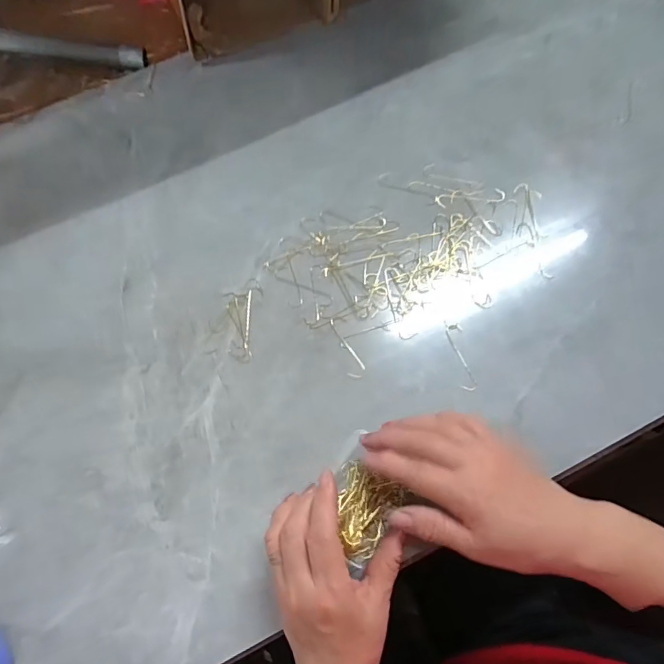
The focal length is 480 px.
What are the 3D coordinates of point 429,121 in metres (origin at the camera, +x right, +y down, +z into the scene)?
(0.103, -0.212, 0.559)

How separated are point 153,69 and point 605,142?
501 millimetres

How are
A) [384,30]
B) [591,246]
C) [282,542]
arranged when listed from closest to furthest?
[282,542] < [591,246] < [384,30]

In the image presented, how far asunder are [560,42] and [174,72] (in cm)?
44.0

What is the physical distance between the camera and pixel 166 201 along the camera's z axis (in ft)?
1.71

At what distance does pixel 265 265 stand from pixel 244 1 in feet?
1.31

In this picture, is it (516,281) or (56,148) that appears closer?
(516,281)

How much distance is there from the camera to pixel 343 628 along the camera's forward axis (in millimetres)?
266

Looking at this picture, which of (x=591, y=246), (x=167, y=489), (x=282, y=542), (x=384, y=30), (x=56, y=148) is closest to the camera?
(x=282, y=542)

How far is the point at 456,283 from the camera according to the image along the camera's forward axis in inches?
17.80

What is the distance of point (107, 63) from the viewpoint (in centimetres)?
63.8

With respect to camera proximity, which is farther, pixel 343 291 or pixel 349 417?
pixel 343 291

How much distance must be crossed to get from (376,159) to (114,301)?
0.962 ft

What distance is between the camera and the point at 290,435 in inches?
15.19

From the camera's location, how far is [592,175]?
51.3 centimetres

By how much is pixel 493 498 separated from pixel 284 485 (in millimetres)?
159

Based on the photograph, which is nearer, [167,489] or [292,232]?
[167,489]

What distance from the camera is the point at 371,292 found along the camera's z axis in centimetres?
45.0

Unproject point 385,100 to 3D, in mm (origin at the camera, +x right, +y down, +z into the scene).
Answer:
(57, -239, 575)

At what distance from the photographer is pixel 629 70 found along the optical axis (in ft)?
1.93

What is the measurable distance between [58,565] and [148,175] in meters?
0.39

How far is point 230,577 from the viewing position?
33.2cm

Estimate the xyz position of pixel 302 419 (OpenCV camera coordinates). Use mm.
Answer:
(-24, 76, 392)
